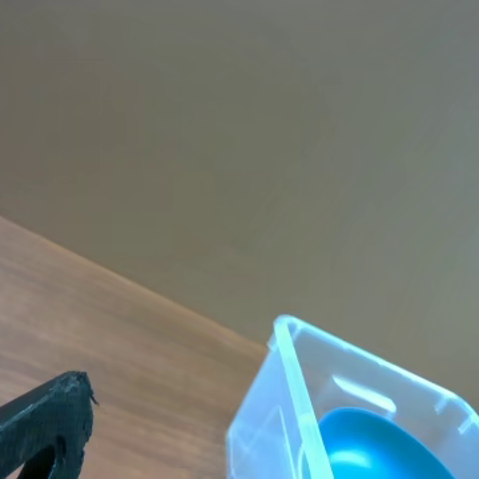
**Question:** how far to the container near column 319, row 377 from the fingertips
Measure in millimeters. A rough figure will do. Just the number.
**Answer:** 385

